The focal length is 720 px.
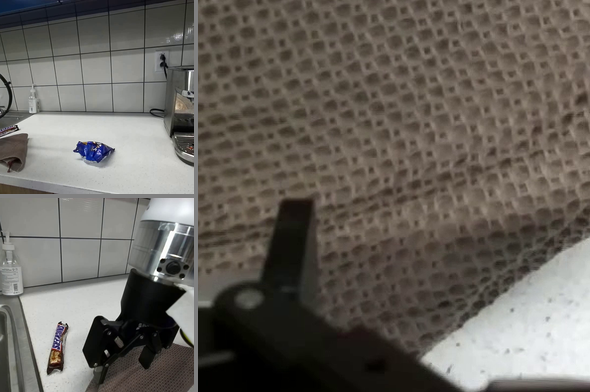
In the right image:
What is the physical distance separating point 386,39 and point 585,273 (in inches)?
4.32

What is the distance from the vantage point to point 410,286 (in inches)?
7.86

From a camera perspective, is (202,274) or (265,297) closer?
(265,297)

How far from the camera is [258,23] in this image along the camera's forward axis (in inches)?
7.21

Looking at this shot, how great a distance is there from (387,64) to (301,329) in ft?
0.341

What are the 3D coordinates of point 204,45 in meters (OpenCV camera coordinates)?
(-0.049, -0.039, 0.182)

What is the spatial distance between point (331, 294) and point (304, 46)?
0.068m

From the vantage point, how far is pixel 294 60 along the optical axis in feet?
0.612

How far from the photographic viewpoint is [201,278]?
199mm

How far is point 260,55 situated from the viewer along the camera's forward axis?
18.4 centimetres

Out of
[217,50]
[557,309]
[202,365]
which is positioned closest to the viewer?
[202,365]

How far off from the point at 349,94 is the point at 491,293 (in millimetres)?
77

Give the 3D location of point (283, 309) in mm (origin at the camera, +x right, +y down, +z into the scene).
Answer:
(-16, 17, 108)

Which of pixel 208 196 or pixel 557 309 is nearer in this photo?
pixel 208 196

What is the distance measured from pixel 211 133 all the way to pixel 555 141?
91 mm

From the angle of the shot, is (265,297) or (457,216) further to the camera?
(457,216)

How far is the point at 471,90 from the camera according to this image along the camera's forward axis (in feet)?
0.634

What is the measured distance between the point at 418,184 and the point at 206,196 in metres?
0.058

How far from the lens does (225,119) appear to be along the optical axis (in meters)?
0.189

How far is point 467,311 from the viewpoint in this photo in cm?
22.1

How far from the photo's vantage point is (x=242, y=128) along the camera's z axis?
0.629 ft

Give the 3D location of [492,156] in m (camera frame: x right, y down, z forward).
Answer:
(0.026, -0.011, 0.194)

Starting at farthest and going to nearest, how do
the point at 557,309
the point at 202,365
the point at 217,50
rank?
1. the point at 557,309
2. the point at 217,50
3. the point at 202,365
